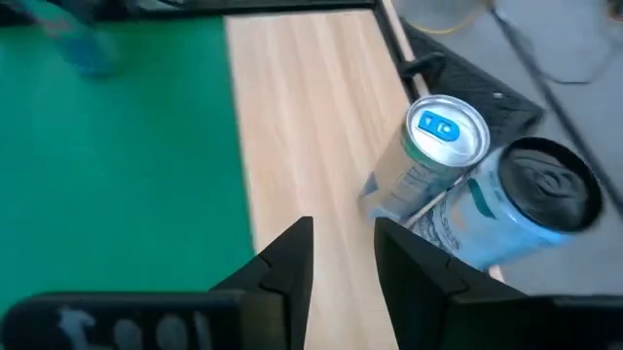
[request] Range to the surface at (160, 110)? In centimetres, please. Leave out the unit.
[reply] 38.2
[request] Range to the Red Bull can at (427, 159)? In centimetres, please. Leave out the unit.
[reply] 18.4
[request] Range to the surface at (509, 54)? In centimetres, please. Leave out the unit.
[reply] 175.6
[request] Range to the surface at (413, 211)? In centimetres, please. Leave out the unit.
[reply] 24.5
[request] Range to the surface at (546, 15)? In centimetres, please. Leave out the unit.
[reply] 194.4
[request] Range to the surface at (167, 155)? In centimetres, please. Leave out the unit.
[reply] 35.9
